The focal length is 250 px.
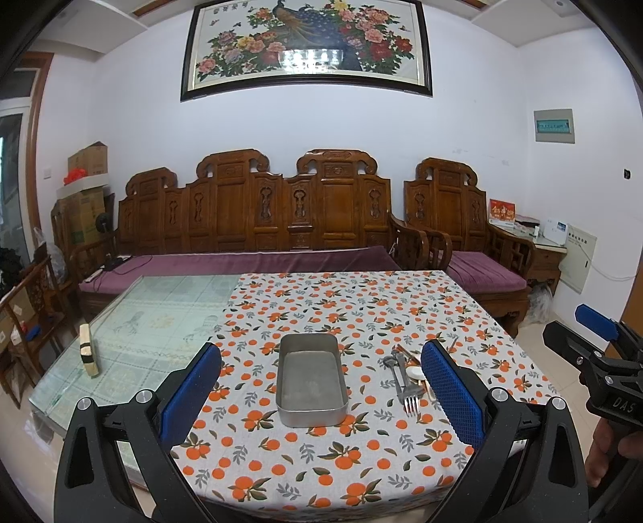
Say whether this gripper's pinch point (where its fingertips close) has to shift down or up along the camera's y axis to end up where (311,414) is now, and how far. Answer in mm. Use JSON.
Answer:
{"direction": "down", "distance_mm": 191}

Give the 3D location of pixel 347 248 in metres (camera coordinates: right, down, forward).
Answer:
(0.167, -0.160, 1.578)

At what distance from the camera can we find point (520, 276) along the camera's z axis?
1.130 m

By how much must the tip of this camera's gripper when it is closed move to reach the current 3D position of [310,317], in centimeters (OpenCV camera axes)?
(-3.0, 8.8, 56.1)

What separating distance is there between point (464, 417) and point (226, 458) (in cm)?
39.4

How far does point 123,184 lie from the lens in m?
1.462

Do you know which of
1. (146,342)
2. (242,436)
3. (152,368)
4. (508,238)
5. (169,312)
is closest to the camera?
(242,436)

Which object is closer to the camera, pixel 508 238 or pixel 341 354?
pixel 341 354

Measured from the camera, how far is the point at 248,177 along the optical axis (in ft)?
4.888

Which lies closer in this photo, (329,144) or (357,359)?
(357,359)

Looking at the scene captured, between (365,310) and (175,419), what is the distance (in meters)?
0.684

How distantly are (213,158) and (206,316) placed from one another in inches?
49.16

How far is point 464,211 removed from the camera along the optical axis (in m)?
1.545

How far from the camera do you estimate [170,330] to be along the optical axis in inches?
23.97

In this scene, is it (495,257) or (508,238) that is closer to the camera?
(508,238)

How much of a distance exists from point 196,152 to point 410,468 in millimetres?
1936

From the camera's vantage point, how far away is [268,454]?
0.315 meters

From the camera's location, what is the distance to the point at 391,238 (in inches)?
60.52

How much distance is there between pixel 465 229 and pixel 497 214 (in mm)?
354

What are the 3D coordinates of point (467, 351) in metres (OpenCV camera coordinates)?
(0.371, 0.197, 0.527)

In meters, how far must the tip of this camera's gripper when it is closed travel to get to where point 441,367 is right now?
0.065

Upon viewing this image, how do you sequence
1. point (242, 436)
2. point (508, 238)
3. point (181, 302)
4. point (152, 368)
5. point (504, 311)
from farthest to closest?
point (508, 238) > point (504, 311) > point (181, 302) > point (152, 368) > point (242, 436)

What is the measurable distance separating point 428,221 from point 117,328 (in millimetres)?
1797

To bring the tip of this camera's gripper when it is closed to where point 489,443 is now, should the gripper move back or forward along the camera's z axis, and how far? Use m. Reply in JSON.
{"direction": "back", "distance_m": 0.086}

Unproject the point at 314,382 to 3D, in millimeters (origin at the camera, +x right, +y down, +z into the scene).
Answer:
(-13, 220, 468)

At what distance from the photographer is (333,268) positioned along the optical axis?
1292 millimetres

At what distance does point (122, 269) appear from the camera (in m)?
1.274
